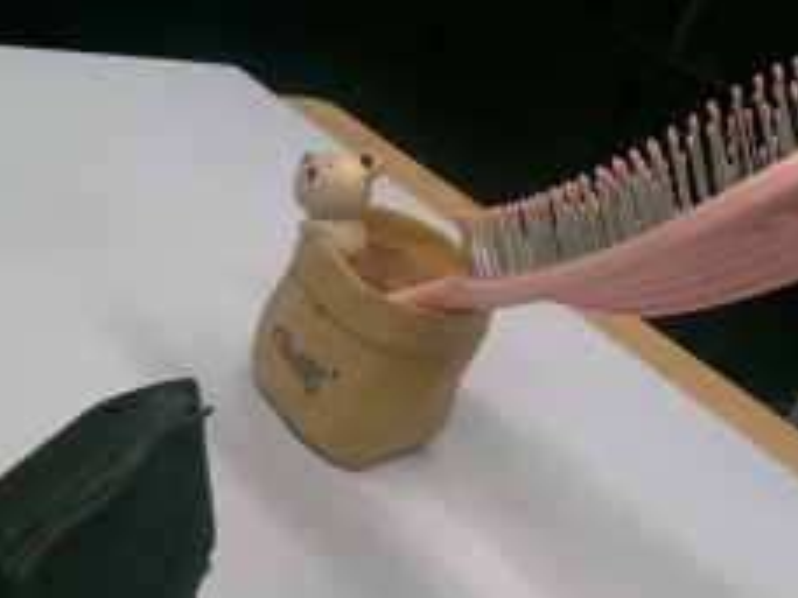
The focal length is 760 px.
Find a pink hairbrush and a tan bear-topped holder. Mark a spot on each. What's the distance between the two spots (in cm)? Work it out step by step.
Pink hairbrush: pixel (701, 225), depth ≈ 16.1 cm
Tan bear-topped holder: pixel (358, 354), depth ≈ 26.5 cm
Gap across the image ≈ 9.4 cm
Depth gap = 26.5 - 16.1 = 10.4 cm
Distance = sqrt(gap across the image^2 + depth gap^2) = sqrt(9.4^2 + 10.4^2) = 14.0 cm
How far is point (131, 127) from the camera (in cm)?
46.1
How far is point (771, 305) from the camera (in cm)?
166.8
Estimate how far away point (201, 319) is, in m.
0.34
